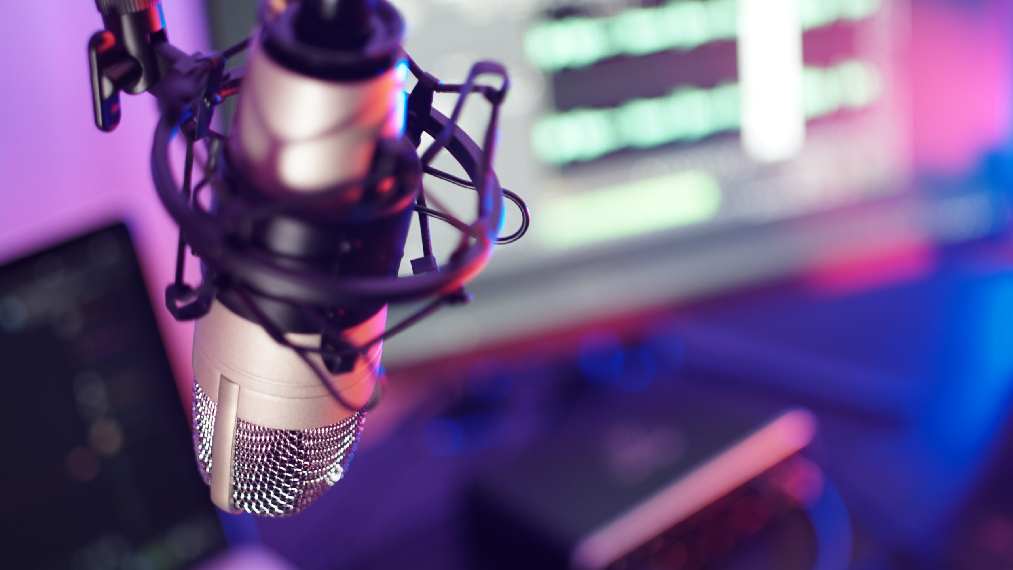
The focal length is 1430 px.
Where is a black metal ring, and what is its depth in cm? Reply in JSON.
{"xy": [324, 283], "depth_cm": 36.3}
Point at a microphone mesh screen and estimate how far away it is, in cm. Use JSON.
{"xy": [277, 458], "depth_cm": 45.4}
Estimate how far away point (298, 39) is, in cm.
37.1
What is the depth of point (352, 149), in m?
0.38
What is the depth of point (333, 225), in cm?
39.3
